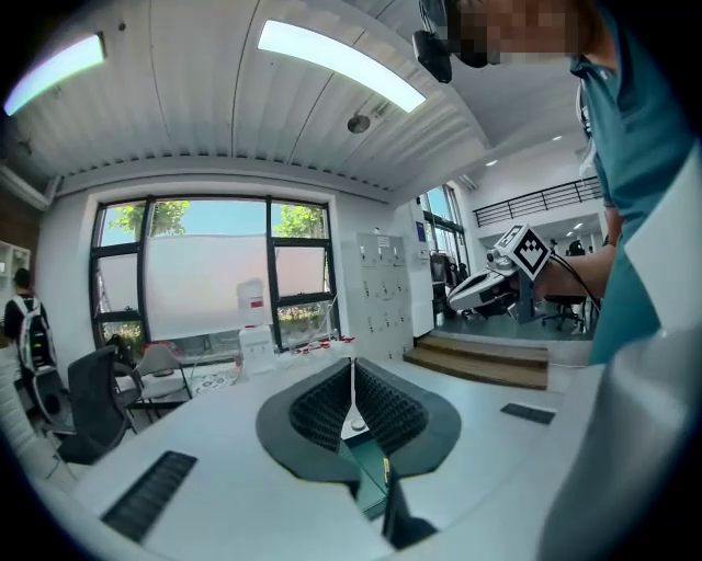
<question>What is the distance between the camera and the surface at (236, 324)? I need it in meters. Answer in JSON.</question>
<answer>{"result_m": 2.18}</answer>
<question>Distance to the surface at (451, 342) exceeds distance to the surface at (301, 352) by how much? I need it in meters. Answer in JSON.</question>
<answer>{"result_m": 0.50}</answer>
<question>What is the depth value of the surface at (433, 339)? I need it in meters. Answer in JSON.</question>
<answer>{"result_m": 2.91}</answer>
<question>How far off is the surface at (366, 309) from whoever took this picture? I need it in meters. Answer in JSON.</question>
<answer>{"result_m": 2.37}</answer>
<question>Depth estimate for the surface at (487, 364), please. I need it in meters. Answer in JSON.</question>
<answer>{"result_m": 1.85}</answer>
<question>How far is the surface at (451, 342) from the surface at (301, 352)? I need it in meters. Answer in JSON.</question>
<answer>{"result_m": 2.56}</answer>
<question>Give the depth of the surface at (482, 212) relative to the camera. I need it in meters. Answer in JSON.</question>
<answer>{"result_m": 7.32}</answer>
